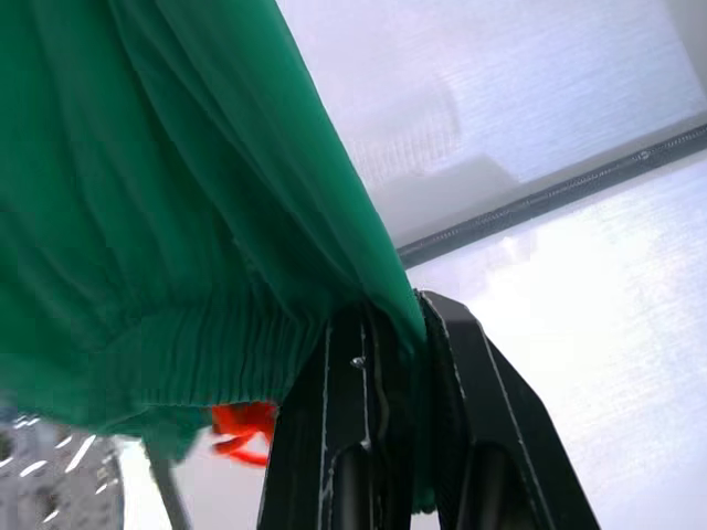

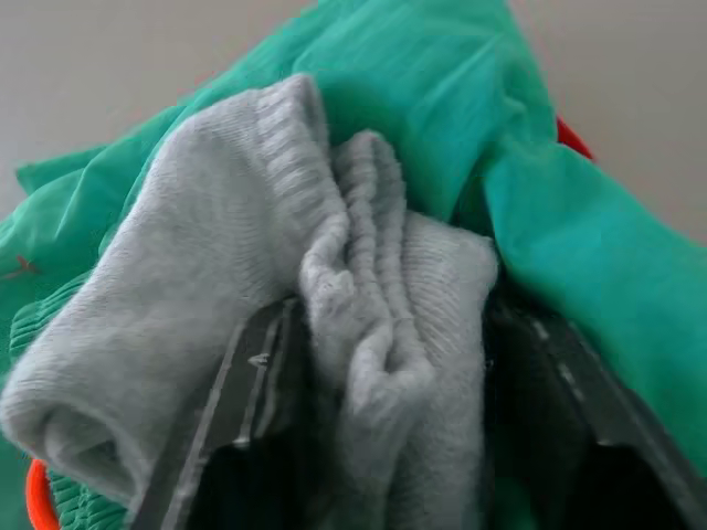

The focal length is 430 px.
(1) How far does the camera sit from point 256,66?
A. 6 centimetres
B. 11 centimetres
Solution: B
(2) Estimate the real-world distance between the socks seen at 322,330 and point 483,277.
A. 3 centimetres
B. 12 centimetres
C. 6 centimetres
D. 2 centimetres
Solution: A
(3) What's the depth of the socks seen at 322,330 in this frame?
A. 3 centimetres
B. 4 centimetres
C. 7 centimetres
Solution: C
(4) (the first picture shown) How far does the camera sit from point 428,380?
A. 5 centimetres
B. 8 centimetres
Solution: B
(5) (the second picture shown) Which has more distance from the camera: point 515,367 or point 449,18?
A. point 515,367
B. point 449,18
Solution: B
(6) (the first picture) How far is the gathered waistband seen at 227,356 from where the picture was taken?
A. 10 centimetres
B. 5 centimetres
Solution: A
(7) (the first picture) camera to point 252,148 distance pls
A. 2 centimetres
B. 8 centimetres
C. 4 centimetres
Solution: B
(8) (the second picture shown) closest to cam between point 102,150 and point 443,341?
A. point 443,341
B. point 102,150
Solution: A
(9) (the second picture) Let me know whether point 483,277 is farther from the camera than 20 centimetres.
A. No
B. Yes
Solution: A
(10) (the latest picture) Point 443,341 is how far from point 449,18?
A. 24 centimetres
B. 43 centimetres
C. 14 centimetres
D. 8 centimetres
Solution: D
